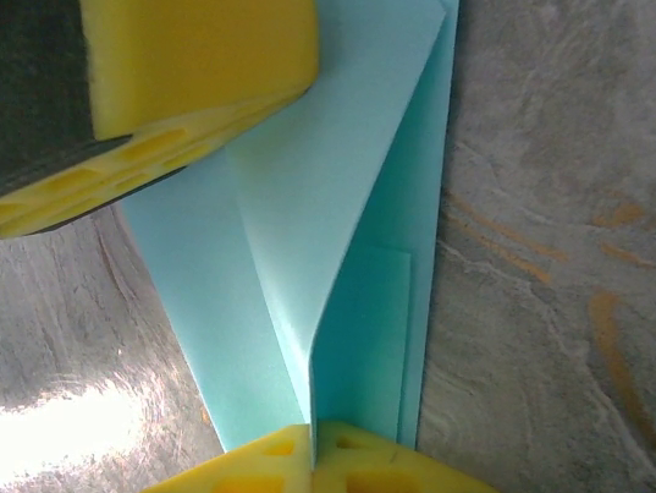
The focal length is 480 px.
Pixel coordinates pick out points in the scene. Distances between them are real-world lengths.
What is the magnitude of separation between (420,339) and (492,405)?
15 mm

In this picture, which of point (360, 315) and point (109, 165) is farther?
point (360, 315)

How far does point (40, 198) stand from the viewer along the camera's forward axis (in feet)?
0.22

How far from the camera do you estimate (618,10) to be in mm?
63

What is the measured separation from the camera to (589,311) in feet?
0.22

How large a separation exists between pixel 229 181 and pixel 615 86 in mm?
76

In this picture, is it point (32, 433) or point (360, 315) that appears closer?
point (360, 315)

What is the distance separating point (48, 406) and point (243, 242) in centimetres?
13.0

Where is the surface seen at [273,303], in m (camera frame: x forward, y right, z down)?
(0.103, -0.012, 0.013)

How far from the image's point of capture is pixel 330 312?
0.09m

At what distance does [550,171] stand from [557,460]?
4.2 cm

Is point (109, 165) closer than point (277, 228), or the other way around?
point (109, 165)

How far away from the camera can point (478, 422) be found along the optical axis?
2.98 inches

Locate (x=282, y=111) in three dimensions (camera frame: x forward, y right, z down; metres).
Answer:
(0.092, -0.009, -0.026)

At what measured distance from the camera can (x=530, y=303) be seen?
0.231ft

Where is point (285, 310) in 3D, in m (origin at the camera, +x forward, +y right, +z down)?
(0.100, -0.009, 0.013)

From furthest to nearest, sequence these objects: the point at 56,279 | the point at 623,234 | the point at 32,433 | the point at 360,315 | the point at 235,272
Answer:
the point at 32,433, the point at 56,279, the point at 235,272, the point at 360,315, the point at 623,234

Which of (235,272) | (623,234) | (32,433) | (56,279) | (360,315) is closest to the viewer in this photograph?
(623,234)

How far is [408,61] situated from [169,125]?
0.131ft

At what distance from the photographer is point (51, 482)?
0.592 feet

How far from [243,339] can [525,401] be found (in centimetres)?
6.2

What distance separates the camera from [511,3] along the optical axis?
70mm

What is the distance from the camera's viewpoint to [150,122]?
0.05 metres
